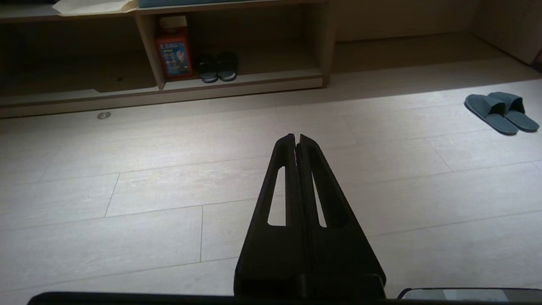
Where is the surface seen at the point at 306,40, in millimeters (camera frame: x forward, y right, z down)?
(1598, 201, -667)

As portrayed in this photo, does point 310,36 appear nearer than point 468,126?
No

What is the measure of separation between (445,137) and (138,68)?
151.6 centimetres

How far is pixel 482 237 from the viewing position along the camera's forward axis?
2.637ft

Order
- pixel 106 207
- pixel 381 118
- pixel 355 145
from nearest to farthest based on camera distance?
pixel 106 207 < pixel 355 145 < pixel 381 118

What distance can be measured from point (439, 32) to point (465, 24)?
0.174 m

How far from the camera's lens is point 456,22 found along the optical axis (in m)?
1.831

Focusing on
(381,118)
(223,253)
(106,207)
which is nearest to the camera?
(223,253)

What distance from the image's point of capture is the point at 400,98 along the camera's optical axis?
4.406ft

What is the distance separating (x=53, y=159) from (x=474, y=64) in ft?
7.073

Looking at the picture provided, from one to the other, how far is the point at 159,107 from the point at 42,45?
85.9 cm

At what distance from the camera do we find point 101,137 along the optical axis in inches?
46.19

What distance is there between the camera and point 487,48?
170.3 cm

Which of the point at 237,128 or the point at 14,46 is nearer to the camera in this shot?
the point at 237,128

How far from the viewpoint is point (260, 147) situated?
1.112m

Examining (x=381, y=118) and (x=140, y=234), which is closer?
(x=140, y=234)

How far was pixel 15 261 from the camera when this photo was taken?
78.1cm

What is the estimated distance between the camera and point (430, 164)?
40.57 inches

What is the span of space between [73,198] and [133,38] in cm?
103.8

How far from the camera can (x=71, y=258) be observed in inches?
30.89

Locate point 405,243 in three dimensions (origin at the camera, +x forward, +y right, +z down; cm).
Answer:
(79.5, 38.9, 25.9)

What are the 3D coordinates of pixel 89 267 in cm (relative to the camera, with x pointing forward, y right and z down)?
(76.3, -51.1, 31.8)

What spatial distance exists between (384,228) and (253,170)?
0.484m
